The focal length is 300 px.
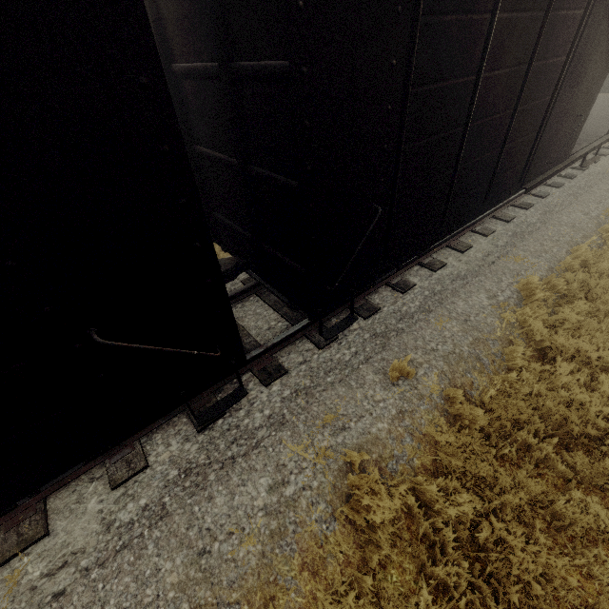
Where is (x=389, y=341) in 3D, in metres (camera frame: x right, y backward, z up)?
(1.42, -5.07, -0.61)

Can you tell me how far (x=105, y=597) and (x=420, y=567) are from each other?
3.14m

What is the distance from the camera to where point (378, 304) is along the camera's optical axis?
557 cm

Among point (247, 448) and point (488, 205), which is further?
point (488, 205)

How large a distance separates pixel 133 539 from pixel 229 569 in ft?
3.56

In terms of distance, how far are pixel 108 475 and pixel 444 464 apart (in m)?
4.07

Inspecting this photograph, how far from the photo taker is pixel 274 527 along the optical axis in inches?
128

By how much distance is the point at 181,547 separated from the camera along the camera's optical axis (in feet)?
10.3

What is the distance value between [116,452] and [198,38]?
463 cm

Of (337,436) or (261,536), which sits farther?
(337,436)

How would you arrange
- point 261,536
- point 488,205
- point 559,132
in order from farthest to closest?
point 559,132 > point 488,205 > point 261,536

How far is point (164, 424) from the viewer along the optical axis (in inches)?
159

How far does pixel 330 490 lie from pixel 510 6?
571 centimetres

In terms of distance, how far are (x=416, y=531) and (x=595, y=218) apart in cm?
895

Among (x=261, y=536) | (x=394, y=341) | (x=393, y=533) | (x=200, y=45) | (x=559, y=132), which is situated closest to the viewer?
(x=200, y=45)

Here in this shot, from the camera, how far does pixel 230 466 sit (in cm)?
371

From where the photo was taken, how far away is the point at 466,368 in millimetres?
4742

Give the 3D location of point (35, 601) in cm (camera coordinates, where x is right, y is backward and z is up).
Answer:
(-252, -285, -279)

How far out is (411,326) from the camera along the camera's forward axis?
5301 mm

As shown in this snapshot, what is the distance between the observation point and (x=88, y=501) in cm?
338

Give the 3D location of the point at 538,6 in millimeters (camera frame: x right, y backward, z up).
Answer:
(2760, -3598, 3525)

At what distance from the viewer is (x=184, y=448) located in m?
3.76

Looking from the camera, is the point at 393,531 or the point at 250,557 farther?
the point at 393,531
